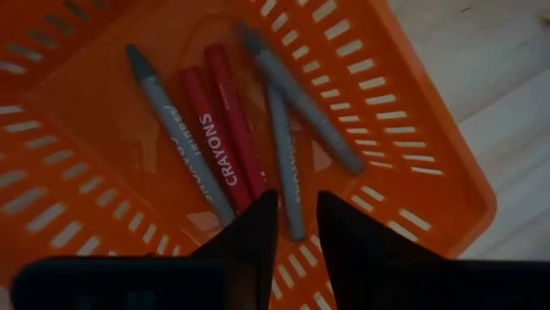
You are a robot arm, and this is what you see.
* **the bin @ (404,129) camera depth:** 0.098m
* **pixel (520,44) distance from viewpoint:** 0.158m
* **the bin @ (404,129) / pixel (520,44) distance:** 0.126m
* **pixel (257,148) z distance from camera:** 0.124m
